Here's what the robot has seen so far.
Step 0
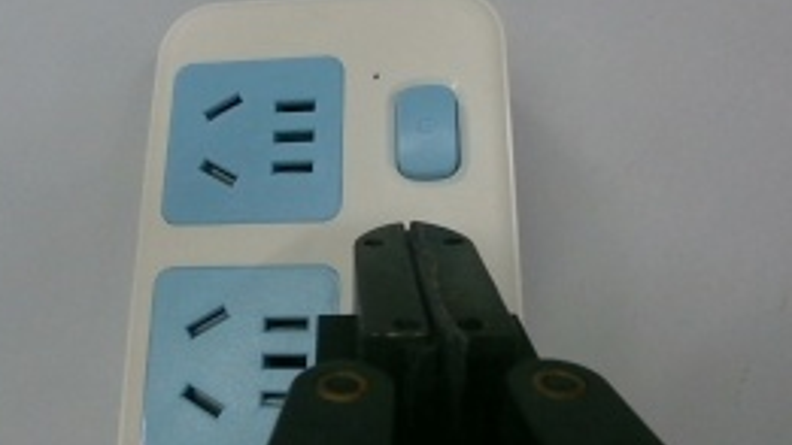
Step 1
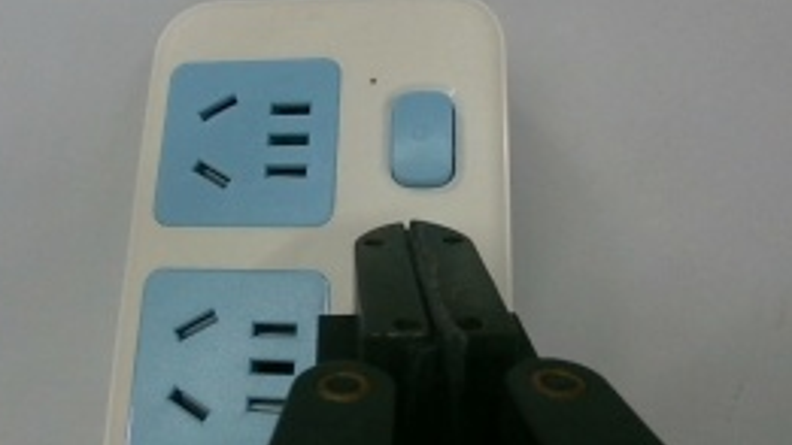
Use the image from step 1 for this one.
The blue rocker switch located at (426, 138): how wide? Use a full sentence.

From the image, the width of the blue rocker switch located at (426, 138) is estimated at 0.011 m.

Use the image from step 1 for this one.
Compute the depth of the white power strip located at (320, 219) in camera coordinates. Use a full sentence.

From where the picture was taken, the white power strip located at (320, 219) is about 0.118 m away.

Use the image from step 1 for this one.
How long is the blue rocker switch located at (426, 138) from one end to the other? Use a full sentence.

A ruler laid along the blue rocker switch located at (426, 138) would read about 0.018 m.

